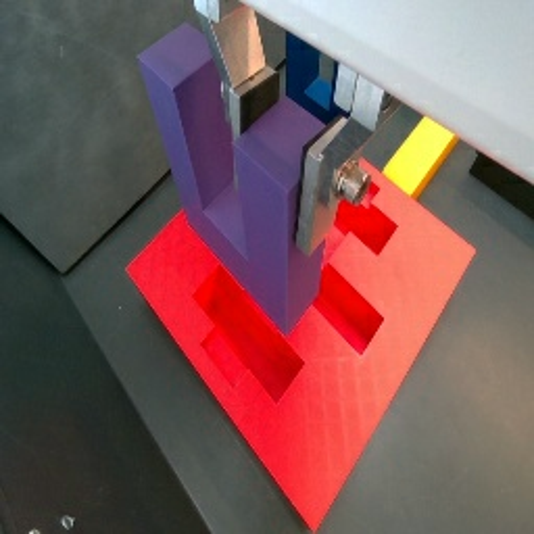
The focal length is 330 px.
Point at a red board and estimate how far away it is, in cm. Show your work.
Location: (309, 401)
Edge pixels: (216, 394), (445, 228)
Span in pixels = sqrt((445 - 216)^2 + (394 - 228)^2) = 283 px
Real span: about 23.6 cm
Distance = focal length * real span / span in pixels = 330 * 23.6 / 283 = 27.5 cm
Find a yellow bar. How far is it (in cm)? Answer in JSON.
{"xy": [428, 144], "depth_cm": 36.4}
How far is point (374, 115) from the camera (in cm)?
10.1
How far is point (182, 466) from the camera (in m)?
0.291
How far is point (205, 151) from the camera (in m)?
0.184
